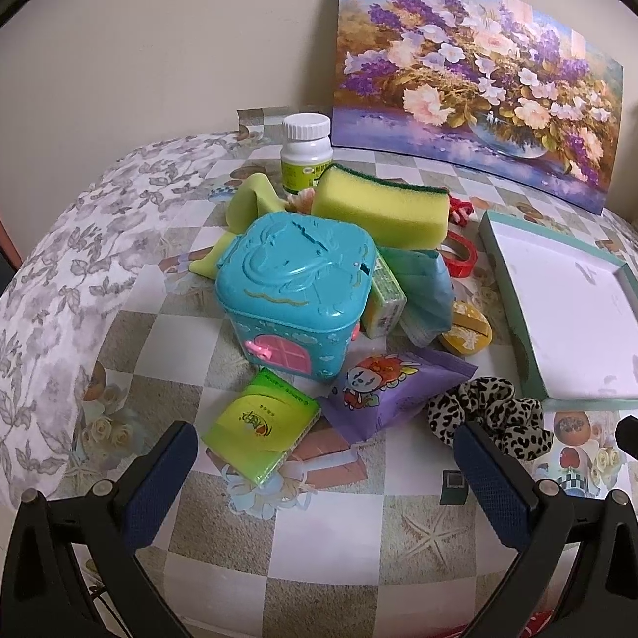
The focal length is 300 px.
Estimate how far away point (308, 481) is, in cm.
17.5
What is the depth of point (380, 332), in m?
0.229
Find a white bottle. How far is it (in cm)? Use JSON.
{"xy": [307, 153], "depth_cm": 27.1}
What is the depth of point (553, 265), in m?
0.291
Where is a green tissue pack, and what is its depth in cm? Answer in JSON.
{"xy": [272, 415], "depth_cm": 17.4}
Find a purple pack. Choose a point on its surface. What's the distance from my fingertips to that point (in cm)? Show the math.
Where the fingertips would meet: pixel (323, 415), depth ≈ 13.1 cm
Purple pack: pixel (384, 388), depth ≈ 16.1 cm
Forward = object depth - fingertip depth = 16.1 - 13.1 = 3.0 cm
Right of the fingertips ≈ 3.3 cm
Down from the fingertips ≈ -0.7 cm
Distance = √(forward² + right² + down²) = √(3.0² + 3.3² + (-0.7)²) = 4.5 cm
